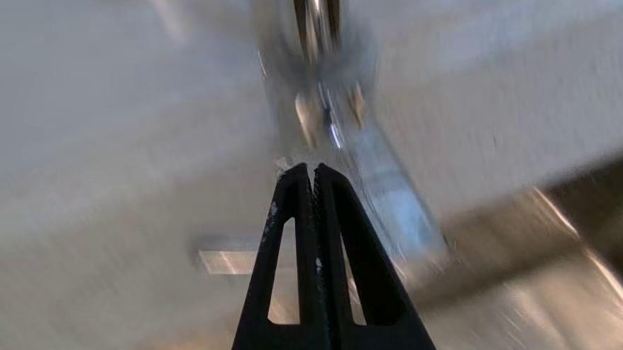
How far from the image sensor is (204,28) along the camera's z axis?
22.4 centimetres

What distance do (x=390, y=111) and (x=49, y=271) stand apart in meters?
0.230

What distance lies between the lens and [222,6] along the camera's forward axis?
22.0cm

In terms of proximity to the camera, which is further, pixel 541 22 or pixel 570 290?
pixel 570 290

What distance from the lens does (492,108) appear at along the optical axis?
0.299m

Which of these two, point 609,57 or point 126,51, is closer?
point 126,51

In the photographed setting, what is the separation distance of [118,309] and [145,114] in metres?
0.110

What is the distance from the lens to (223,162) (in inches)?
11.34

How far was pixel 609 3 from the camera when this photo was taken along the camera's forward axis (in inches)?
12.82

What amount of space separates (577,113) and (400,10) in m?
0.126

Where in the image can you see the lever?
(389, 199)

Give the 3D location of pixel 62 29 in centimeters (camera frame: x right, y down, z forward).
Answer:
(-11.0, -6.4, 19.6)

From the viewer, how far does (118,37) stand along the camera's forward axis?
0.684ft

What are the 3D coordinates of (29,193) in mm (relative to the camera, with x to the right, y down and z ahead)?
(-162, 10, 250)

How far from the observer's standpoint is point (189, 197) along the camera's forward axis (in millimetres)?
278

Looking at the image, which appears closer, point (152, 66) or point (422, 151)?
point (152, 66)

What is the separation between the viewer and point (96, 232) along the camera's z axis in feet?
0.883

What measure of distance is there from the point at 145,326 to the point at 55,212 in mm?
91
